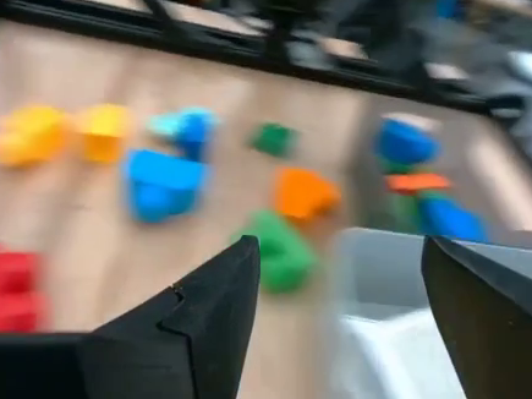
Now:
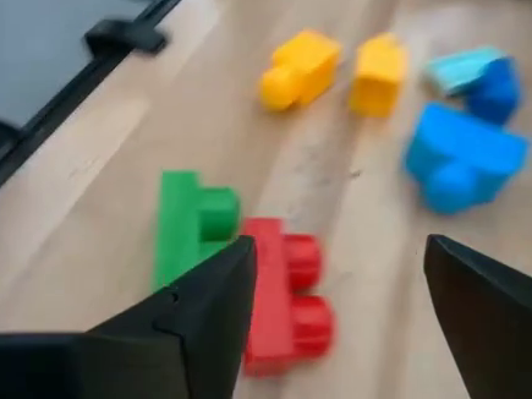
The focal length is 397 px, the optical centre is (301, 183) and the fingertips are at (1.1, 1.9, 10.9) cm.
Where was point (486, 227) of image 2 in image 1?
[185, 229]
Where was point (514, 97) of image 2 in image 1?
[202, 139]
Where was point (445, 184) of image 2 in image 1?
[146, 203]
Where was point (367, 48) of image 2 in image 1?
[92, 113]
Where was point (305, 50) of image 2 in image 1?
[36, 120]
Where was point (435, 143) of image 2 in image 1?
[136, 176]
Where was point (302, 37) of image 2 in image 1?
[35, 109]
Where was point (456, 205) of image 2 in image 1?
[158, 216]
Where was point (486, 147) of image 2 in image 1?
[176, 174]
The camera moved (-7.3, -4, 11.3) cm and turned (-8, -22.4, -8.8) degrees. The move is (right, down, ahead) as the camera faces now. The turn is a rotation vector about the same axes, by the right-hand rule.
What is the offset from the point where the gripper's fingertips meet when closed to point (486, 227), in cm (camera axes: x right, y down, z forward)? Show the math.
Match in image 1: (185, 229)
Lens distortion: small
With the camera's turn undone = (185, 229) rotated by (8, 22.4, 8.8) degrees = (342, 166)
Parallax in x = 342 − 486 = -144 px
Pixels from centre = 342 − 301 = 41 px
Depth = (focal length × move right − pixels from centre × move ahead) / parallax = (397 × (-7.3) − 41 × 11.3) / (-144) = (-2898.1 − 463.3) / (-144) = -3361.4 / (-144) = 23.3 cm
Right of the camera = (x − centre x) × depth / focal length = (486 − 301) × 23.3 / 397 = 10.9 cm
Down from the camera = (y − centre y) × depth / focal length = (227 − 183) × 23.3 / 397 = 2.6 cm
From the fingertips = (right, down, depth) − fingertips = (10.9, 2.6, 23.3) − (1.1, 1.9, 10.9) = (9.8, 0.7, 12.4) cm
Between the fingers? no
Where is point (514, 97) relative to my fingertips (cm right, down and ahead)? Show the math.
Match in image 1: (202, 139)
Lens distortion: small
With the camera's turn undone = (202, 139) rotated by (8, 22.4, 8.8) degrees = (371, 79)
Parallax in x = 371 − 514 = -143 px
Pixels from centre = 371 − 301 = 70 px
Depth = (focal length × move right − pixels from centre × move ahead) / parallax = (397 × (-7.3) − 70 × 11.3) / (-143) = (-2898.1 − 791) / (-143) = -3689.1 / (-143) = 25.8 cm
Right of the camera = (x − centre x) × depth / focal length = (514 − 301) × 25.8 / 397 = 13.8 cm
Down from the camera = (y − centre y) × depth / focal length = (97 − 183) × 25.8 / 397 = -5.6 cm
From the fingertips = (right, down, depth) − fingertips = (13.8, -5.6, 25.8) − (1.1, 1.9, 10.9) = (12.7, -7.5, 14.9) cm
Between the fingers? no
